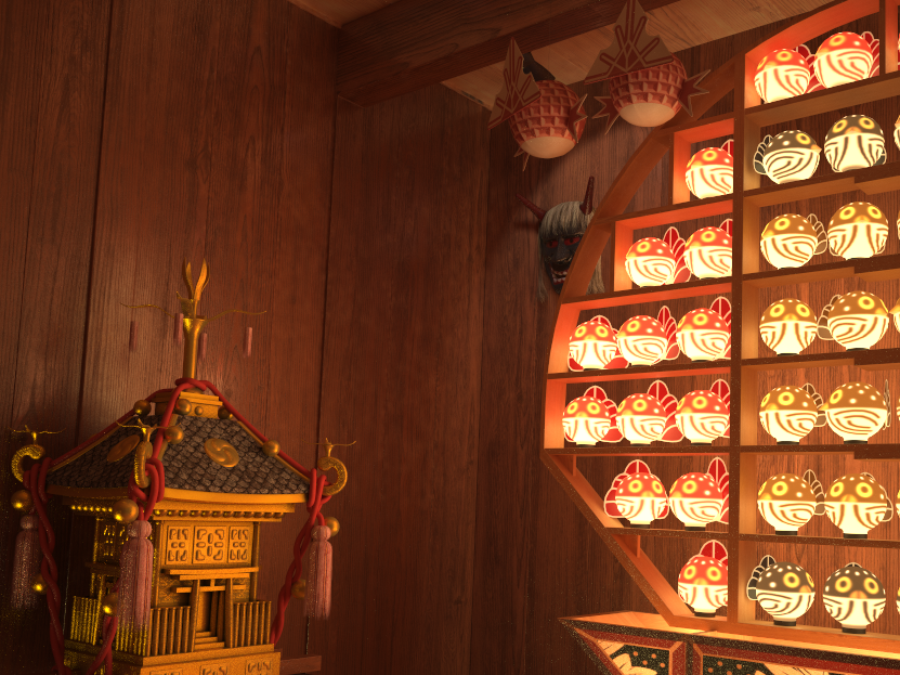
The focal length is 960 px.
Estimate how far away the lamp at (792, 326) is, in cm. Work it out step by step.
Edge pixels: (759, 326), (817, 326)
Actual span ≈ 14.6 cm
Apparent span = 817 - 759 = 58 px
Distance = focal length × actual span / apparent span = 960 × 14.6 / 58 = 241.7 cm
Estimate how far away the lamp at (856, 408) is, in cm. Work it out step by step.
Edge pixels: (824, 407), (888, 407)
Actual span ≈ 15.5 cm
Apparent span = 888 - 824 = 64 px
Distance = focal length × actual span / apparent span = 960 × 15.5 / 64 = 232.5 cm
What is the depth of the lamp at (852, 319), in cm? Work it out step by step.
Edge pixels: (825, 319), (890, 319)
Actual span ≈ 15.5 cm
Apparent span = 890 - 825 = 65 px
Distance = focal length × actual span / apparent span = 960 × 15.5 / 65 = 228.9 cm
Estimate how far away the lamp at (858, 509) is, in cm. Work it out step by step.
Edge pixels: (836, 478), (874, 527)
Actual span ≈ 14.6 cm
Apparent span = √((874 - 836)² + (527 - 478)²) = 62 px
Distance = focal length × actual span / apparent span = 960 × 14.6 / 62 = 226.1 cm
